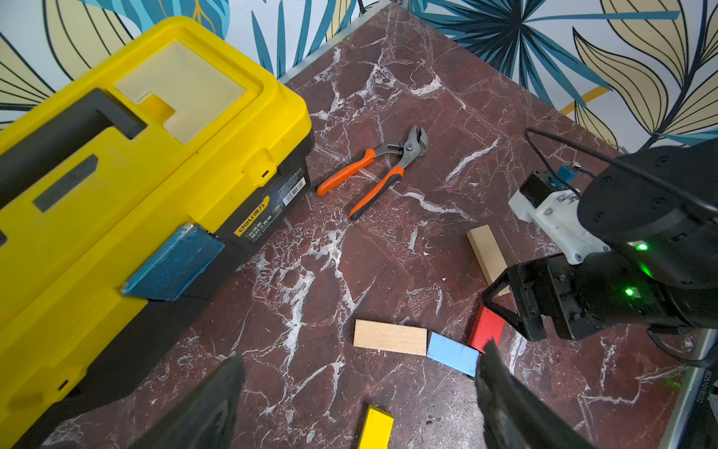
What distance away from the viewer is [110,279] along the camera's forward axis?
0.179 meters

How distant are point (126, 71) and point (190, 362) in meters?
0.299

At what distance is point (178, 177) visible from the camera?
0.188 metres

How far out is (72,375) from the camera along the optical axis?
182 millimetres

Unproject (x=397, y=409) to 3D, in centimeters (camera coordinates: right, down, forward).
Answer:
(4.7, 20.8, 30.0)

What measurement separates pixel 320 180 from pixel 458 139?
24.3cm

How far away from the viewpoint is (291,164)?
0.887ft

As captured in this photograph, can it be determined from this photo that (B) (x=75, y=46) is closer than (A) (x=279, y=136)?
No

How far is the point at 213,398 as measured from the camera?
75 mm

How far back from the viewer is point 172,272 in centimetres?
20.9

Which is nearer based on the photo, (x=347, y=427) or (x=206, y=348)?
(x=347, y=427)

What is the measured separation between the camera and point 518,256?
0.366 m

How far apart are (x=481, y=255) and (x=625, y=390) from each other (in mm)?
228

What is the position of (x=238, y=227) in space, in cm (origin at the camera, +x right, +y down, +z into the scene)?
(-13.3, 0.4, 27.8)

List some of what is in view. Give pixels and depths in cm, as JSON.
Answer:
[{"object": "yellow toolbox", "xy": [136, 155], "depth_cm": 19.5}]

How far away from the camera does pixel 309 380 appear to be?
0.306 meters

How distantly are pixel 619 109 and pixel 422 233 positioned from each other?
427 millimetres

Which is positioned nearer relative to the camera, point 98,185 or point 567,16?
point 98,185
